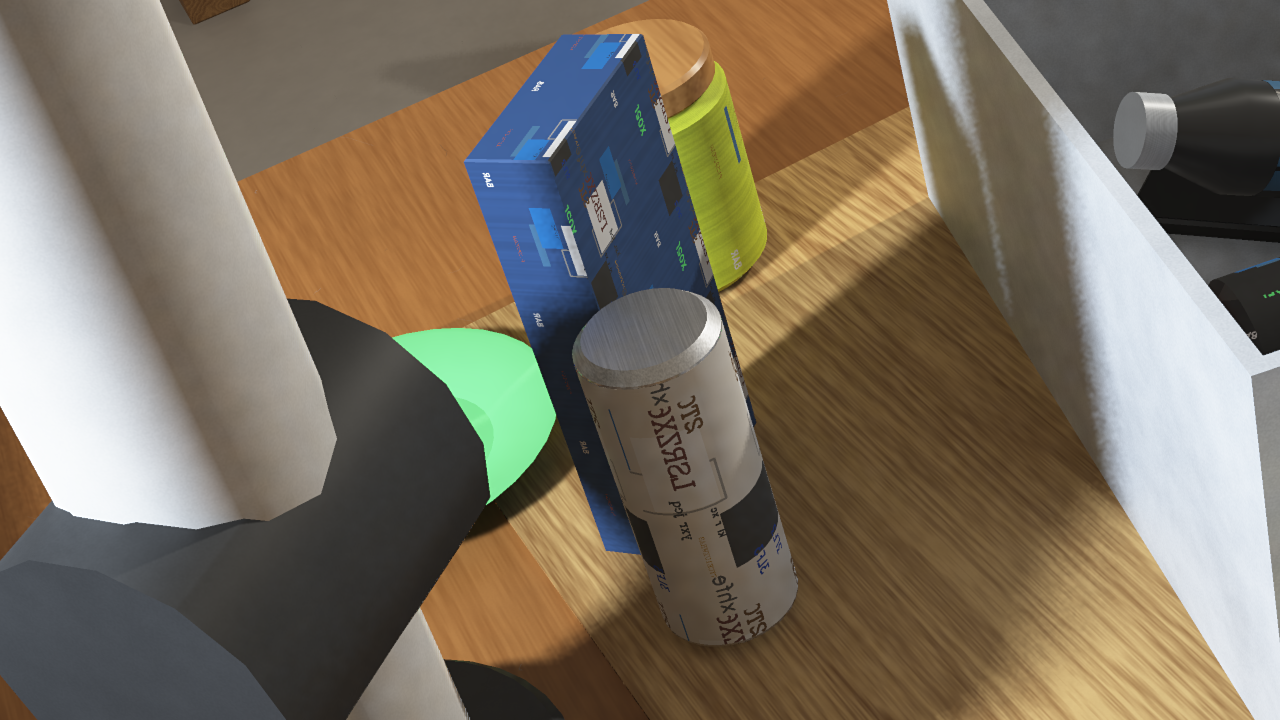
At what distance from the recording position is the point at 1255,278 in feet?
2.538

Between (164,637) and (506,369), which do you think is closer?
(164,637)

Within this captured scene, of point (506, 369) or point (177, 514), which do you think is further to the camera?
point (506, 369)

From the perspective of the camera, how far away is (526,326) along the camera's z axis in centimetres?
77.6

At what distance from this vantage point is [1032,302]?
828mm

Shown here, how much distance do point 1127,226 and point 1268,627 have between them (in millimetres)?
129

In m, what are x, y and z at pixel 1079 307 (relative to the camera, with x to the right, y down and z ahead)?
(0.156, -0.019, 0.750)

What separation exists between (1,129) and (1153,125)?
46.8 centimetres

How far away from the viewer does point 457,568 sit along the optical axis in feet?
2.833

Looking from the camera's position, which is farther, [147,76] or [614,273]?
[614,273]

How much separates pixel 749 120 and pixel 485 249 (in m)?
0.152

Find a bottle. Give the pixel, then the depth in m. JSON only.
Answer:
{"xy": [1206, 135], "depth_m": 0.820}

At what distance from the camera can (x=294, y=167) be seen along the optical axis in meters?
1.163

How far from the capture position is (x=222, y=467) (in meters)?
0.583

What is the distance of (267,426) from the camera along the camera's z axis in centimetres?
58.9

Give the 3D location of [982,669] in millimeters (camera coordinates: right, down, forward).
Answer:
(121, 109, 745)

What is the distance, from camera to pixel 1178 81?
3.165ft

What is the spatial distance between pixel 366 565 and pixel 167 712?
0.071 metres
